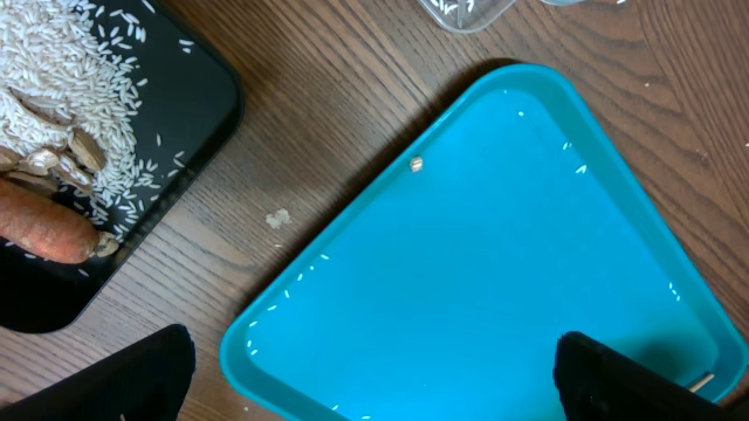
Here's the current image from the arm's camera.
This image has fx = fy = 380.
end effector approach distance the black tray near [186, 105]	5.6 inches
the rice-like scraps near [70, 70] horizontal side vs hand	Left
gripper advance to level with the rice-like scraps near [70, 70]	5.2 inches
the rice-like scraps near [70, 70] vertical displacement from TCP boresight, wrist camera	Up: 2.1 inches
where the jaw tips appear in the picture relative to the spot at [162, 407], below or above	Above
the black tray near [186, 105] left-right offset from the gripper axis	Left: 4.1 inches
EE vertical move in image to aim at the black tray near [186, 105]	Up
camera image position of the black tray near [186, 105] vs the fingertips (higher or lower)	Higher
